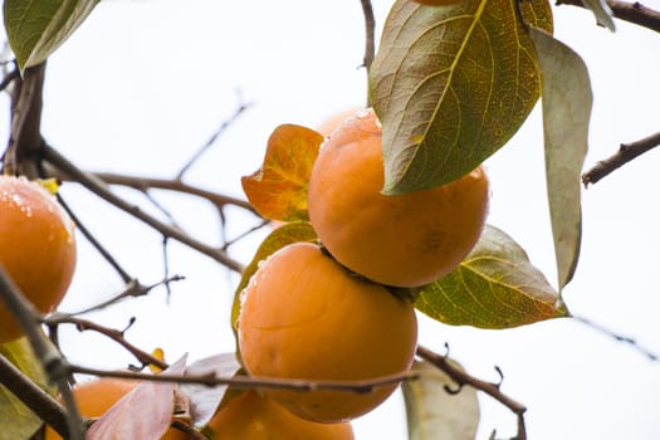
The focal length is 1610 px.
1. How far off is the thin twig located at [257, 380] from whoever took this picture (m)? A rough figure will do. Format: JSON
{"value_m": 0.58}
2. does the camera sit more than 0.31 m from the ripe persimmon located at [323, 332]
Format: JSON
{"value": true}
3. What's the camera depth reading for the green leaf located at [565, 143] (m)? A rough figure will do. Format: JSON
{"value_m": 0.63}
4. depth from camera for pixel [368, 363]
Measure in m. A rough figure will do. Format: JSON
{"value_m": 0.69}
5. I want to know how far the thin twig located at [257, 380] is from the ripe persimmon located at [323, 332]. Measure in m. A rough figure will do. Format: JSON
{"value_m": 0.11}
